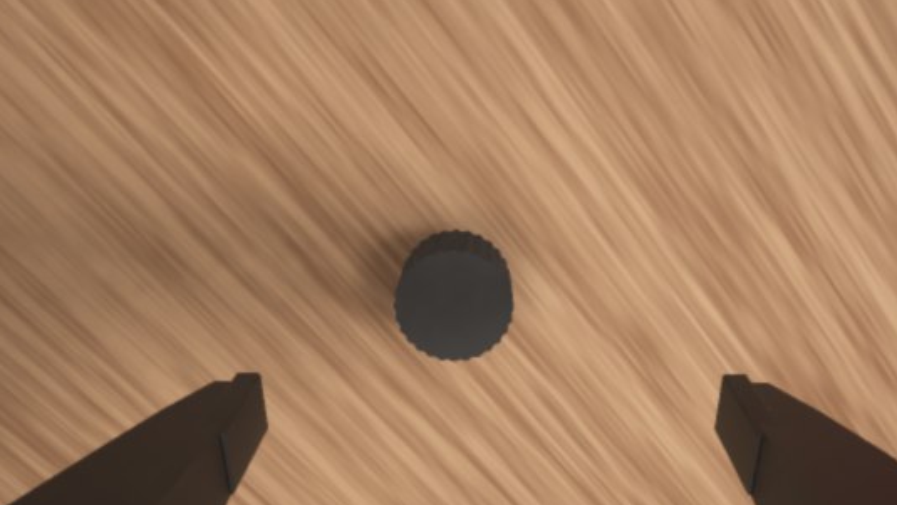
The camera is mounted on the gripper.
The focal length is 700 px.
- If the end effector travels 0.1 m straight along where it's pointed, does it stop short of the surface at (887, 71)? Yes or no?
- No
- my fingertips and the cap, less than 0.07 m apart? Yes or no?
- Yes
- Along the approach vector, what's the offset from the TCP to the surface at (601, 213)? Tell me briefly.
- 0.074 m more.
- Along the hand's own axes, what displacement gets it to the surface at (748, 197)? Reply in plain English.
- About 0.074 m to the right, 0.022 m up and 0.075 m forward.
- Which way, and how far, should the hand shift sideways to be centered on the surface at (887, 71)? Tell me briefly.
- For the surface at (887, 71): 0.108 m to the right.
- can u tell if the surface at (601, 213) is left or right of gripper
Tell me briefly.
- Right, judging by the image.
